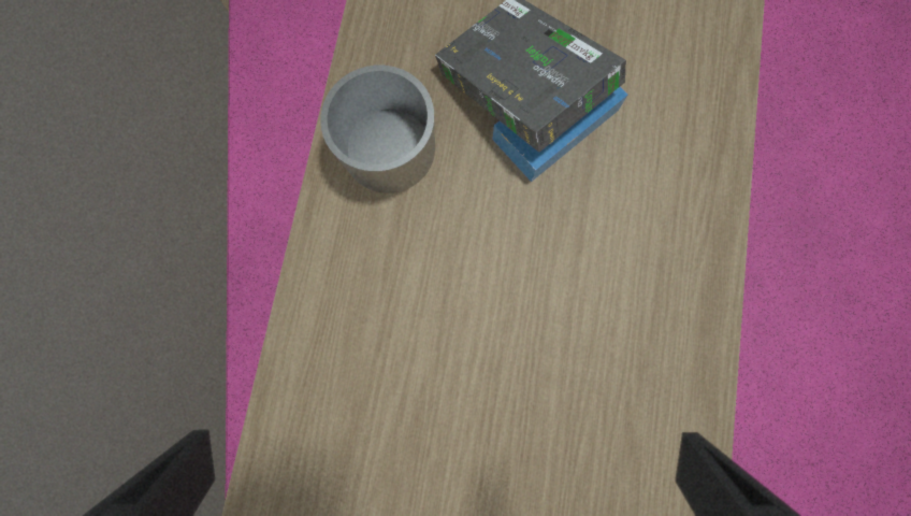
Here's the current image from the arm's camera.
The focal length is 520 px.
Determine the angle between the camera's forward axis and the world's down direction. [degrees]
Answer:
11
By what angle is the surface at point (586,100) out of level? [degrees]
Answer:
69
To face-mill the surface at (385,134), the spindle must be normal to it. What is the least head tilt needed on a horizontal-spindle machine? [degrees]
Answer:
90
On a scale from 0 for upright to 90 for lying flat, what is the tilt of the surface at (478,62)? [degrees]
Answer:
70
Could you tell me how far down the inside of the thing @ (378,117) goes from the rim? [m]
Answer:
0.040
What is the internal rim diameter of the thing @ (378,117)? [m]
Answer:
0.054
